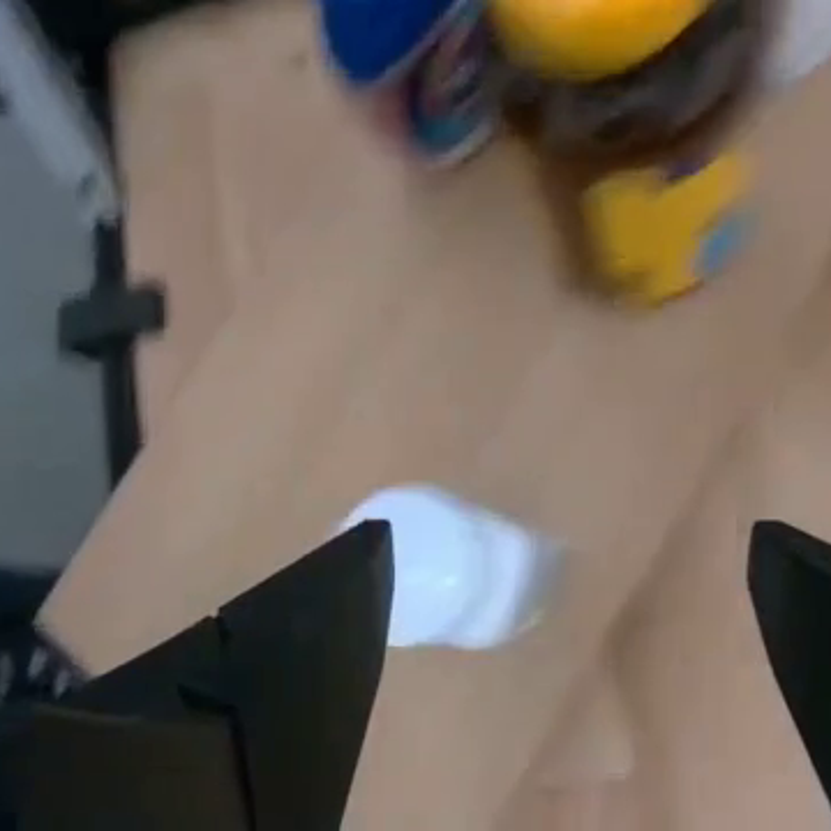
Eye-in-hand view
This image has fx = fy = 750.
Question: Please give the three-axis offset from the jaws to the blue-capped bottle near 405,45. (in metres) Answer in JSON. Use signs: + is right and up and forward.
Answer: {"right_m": -0.044, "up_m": 0.083, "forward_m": 0.162}

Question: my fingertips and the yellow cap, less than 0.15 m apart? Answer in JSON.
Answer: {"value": true}

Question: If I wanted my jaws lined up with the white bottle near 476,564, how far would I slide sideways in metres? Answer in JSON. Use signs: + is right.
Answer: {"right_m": -0.019}

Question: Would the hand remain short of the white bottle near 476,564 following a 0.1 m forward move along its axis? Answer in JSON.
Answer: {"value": false}

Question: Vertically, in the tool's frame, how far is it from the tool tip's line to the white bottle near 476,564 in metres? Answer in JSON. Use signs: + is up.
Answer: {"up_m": -0.045}

